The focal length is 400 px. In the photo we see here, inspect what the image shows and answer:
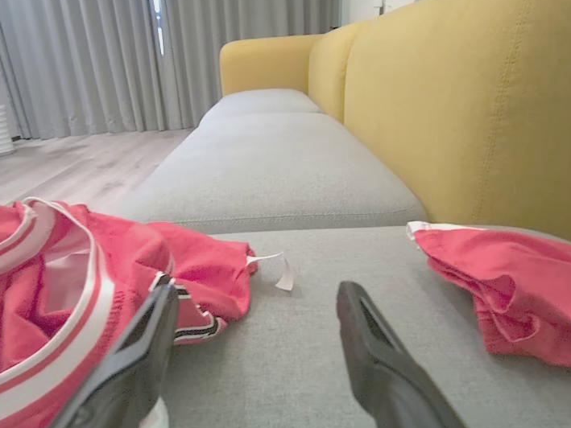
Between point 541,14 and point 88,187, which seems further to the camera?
point 88,187

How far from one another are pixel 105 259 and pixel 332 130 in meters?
1.047

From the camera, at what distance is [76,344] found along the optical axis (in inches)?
6.83

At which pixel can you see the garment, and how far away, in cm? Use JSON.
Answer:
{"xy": [212, 272], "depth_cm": 32.4}

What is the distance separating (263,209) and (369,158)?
0.356 metres

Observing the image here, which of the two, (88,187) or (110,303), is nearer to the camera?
(110,303)

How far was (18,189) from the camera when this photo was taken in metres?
2.075

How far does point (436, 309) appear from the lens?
31.7 cm

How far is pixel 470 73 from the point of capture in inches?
24.66

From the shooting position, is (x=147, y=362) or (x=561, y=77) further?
(x=561, y=77)

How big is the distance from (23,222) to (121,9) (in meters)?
3.793

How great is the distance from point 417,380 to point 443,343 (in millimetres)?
232

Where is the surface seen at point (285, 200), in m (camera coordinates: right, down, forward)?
(-0.001, -0.021, 0.675)

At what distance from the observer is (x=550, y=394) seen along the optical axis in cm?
23.7

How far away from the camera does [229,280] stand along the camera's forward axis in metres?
0.321

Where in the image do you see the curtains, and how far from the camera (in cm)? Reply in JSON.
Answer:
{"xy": [154, 31], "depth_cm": 348.8}

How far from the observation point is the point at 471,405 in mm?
228

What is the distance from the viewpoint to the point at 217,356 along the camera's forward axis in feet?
0.855

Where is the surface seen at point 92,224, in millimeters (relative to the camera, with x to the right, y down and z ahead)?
(-140, 7, 277)
